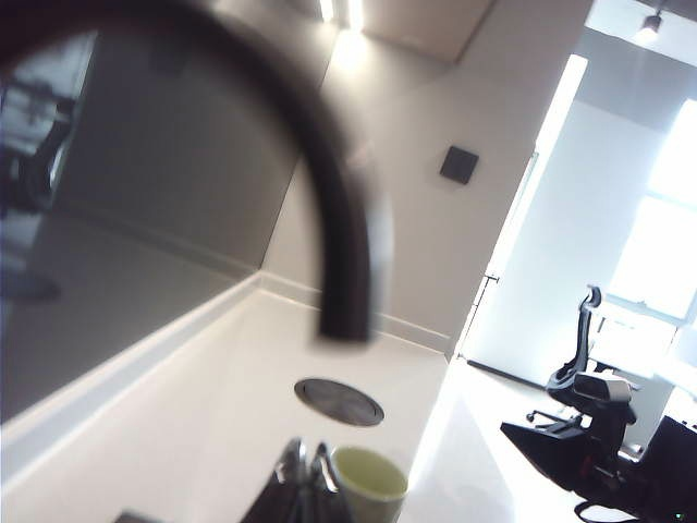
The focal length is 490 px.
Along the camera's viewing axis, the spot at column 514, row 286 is 415 cm out.
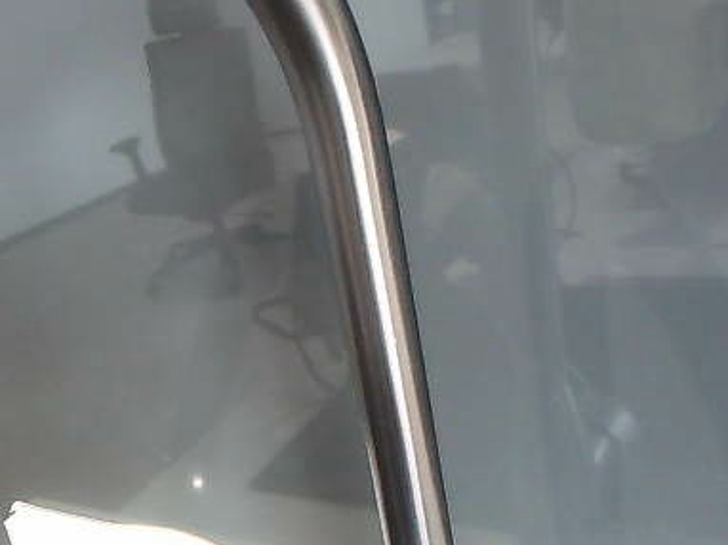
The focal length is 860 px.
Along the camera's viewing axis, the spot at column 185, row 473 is 46 cm out.
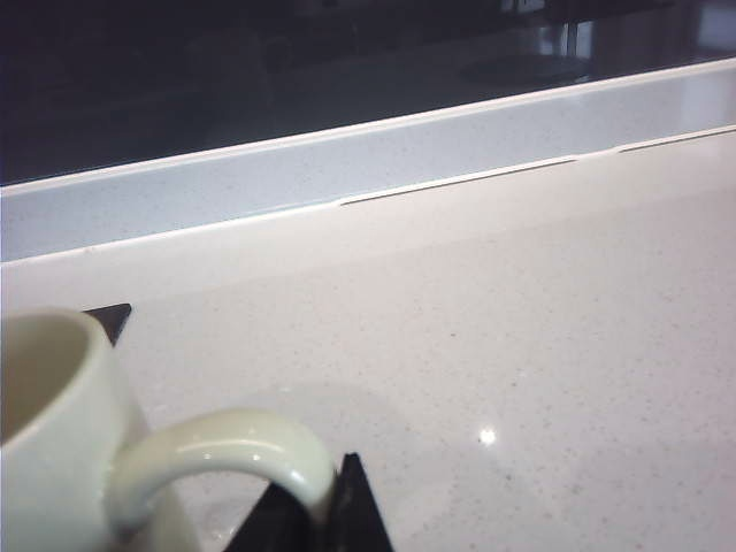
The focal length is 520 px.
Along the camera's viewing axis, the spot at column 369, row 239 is 35 cm out.
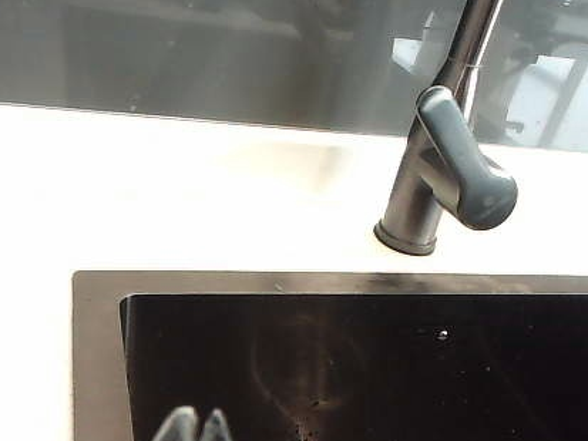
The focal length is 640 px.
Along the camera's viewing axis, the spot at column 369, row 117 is 54 cm out.
